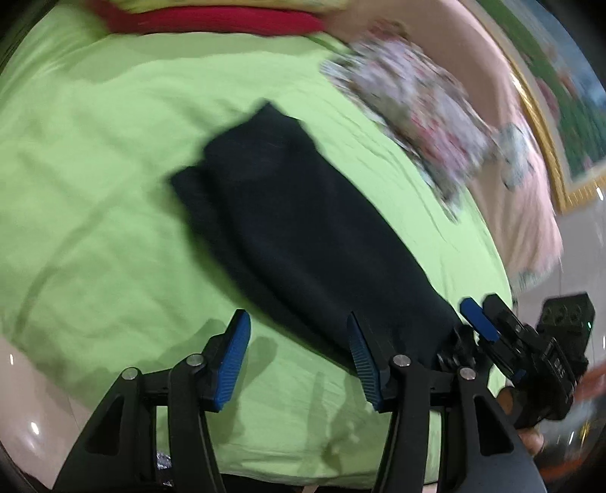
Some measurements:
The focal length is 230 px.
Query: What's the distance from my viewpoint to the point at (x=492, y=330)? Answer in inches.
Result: 6.4
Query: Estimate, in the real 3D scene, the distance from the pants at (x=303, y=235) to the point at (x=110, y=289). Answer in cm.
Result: 12.5
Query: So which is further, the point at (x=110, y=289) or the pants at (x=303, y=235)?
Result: pants at (x=303, y=235)
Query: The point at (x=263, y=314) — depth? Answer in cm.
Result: 14.6
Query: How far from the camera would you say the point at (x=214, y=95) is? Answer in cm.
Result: 17.4
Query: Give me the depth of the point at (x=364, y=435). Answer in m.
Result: 0.162
